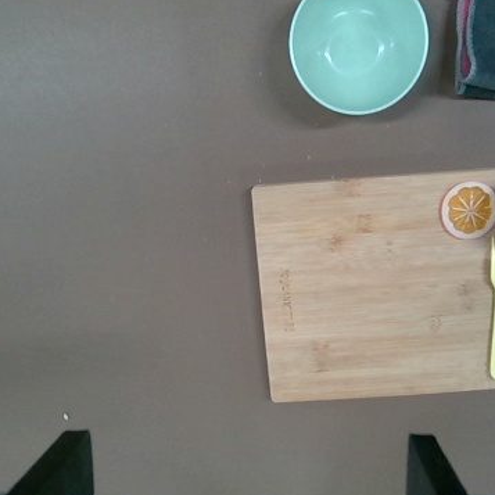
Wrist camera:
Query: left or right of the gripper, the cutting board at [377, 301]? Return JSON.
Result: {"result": "right"}
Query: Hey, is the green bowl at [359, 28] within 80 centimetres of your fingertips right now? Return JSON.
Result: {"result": true}
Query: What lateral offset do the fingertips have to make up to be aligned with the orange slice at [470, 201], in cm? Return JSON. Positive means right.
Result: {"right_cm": 19.2}
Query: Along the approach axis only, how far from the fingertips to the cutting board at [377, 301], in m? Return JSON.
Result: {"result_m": 0.394}
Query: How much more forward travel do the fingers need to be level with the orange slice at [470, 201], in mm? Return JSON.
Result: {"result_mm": 373}
